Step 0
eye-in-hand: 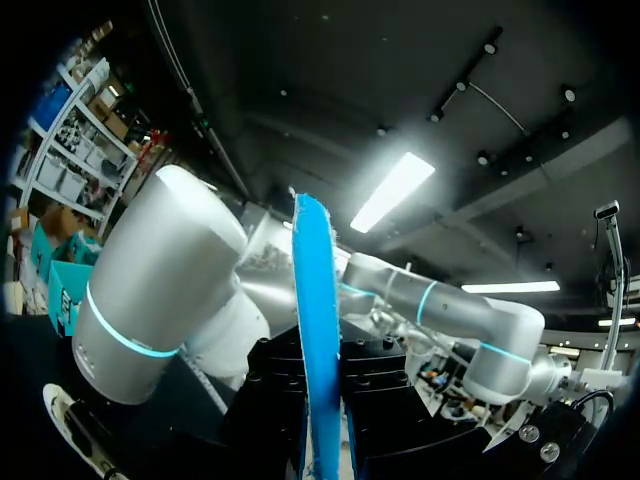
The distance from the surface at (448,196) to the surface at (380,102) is 1.79 m.
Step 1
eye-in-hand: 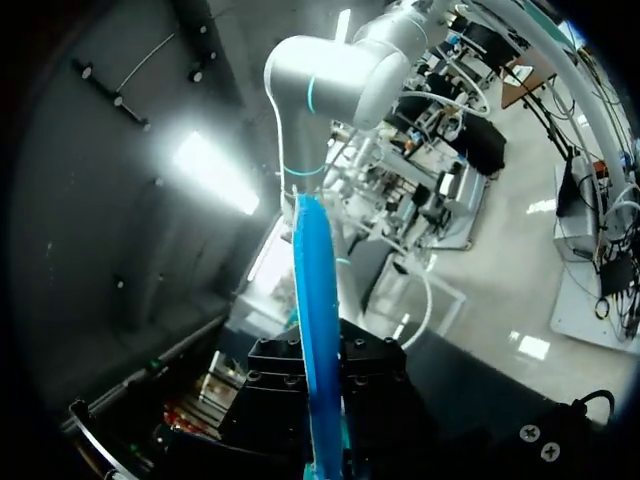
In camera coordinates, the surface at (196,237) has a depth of 3.44 m.
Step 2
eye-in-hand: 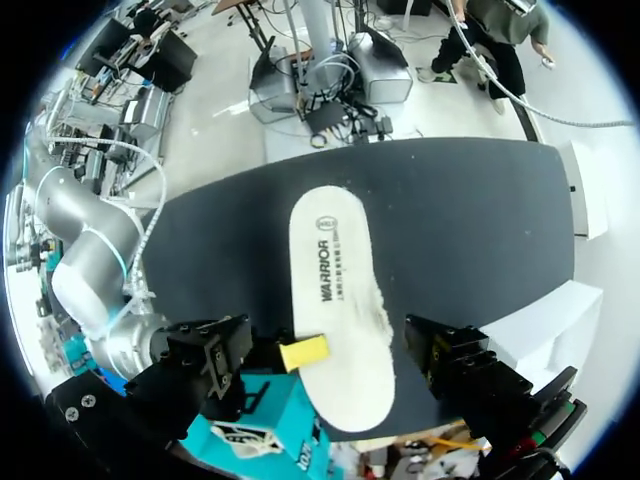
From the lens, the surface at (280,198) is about 0.35 m away.
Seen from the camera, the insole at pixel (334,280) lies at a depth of 0.17 m.
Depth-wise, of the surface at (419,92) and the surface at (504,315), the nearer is the surface at (504,315).
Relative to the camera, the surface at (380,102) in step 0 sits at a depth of 2.02 m.
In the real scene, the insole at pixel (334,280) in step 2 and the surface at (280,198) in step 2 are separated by 0.23 m, point to point.
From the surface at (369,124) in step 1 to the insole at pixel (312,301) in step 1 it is 0.25 m.
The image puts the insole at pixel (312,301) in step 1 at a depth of 0.08 m.
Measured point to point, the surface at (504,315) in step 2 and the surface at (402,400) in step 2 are 0.29 m apart.
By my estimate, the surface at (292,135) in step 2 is 0.98 m from the camera.
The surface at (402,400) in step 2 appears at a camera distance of 0.36 m.
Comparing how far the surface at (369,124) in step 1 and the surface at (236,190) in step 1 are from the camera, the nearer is the surface at (369,124) in step 1.
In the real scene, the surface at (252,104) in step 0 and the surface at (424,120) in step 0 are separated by 2.76 m, point to point.
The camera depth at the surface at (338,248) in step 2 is 0.17 m.
